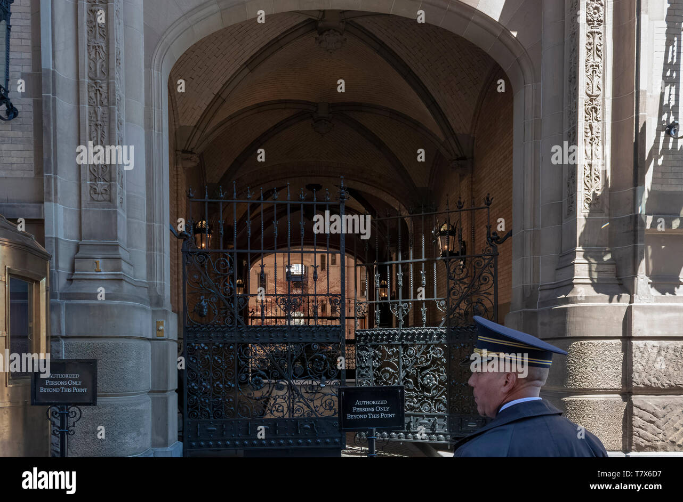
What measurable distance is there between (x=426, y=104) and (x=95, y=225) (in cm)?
980

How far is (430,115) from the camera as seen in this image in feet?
51.7

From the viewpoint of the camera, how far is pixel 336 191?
77.9 feet

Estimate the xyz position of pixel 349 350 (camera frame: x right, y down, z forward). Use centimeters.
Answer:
(30, 369, 2313)

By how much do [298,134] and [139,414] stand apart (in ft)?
46.3

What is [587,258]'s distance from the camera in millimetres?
7546

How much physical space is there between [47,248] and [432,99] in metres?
10.3

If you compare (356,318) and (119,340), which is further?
(356,318)

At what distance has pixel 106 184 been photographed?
285 inches

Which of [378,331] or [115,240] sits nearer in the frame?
[115,240]

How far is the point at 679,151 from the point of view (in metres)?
7.56

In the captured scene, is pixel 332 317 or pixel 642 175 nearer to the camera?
pixel 642 175

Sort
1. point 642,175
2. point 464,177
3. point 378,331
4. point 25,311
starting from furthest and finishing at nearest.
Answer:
point 464,177, point 378,331, point 642,175, point 25,311

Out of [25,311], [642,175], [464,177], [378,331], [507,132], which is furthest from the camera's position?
[464,177]

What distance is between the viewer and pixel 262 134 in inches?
753

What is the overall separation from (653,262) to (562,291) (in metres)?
1.10

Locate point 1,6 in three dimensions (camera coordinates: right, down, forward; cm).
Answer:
(-352, -254, 645)

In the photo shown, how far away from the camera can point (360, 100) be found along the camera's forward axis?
701 inches

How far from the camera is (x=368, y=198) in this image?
25.6 metres

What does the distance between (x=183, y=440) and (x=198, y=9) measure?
5.77m

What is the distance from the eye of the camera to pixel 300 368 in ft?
27.9

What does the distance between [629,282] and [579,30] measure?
3195 mm
